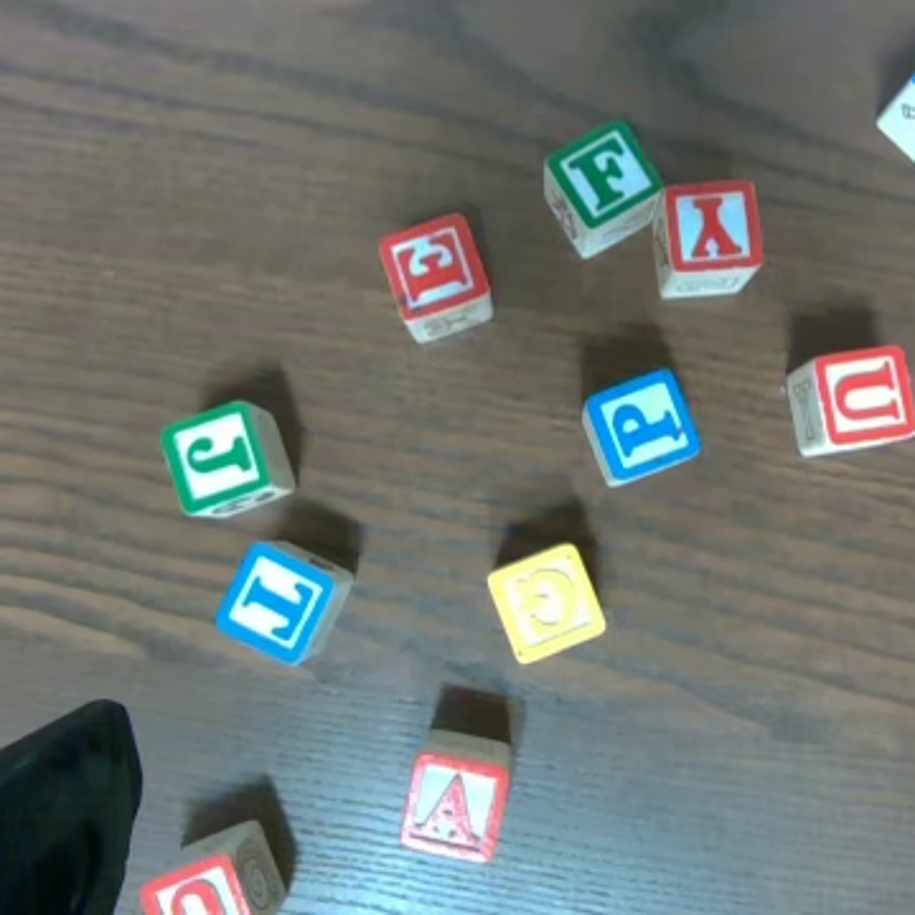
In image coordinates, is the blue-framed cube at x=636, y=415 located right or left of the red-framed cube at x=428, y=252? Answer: right
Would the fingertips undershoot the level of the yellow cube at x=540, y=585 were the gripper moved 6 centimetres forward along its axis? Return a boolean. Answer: true
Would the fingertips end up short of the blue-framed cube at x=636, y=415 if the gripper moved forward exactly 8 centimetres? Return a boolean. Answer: true
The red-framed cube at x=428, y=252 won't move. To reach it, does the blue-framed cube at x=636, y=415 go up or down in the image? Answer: up
